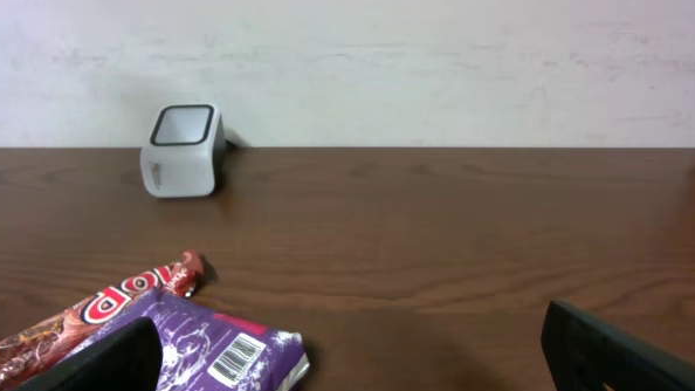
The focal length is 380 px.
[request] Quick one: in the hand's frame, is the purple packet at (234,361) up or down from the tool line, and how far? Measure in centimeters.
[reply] 9.3 cm down.
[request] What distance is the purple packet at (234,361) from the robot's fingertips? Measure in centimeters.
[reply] About 13.7 cm.
